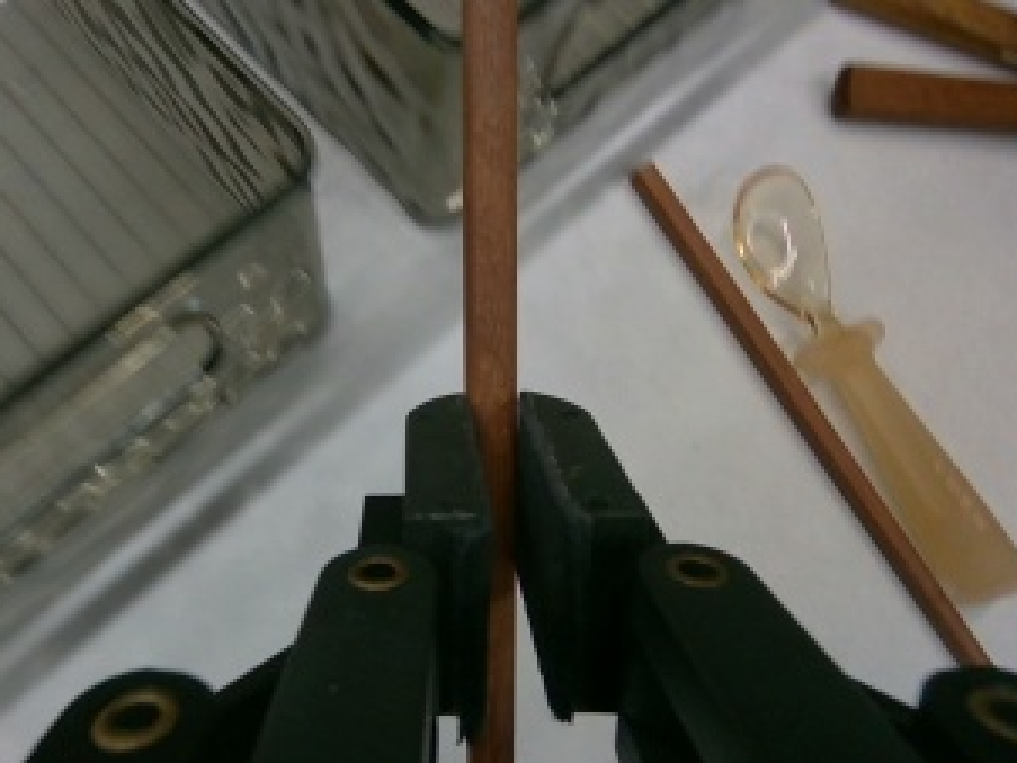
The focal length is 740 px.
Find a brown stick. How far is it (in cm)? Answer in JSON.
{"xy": [876, 518], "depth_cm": 19.9}
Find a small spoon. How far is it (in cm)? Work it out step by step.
Position in the image: (961, 541)
Edges: (746, 182), (991, 595)
Apparent size = √((991 - 746)² + (595 - 182)²) = 480 px
Real size ≈ 13.4 cm
Distance = focal length × real size / apparent size = 740 × 13.4 / 480 = 20.7 cm
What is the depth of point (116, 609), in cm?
18.5
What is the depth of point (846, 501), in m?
0.204
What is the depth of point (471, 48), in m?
0.092
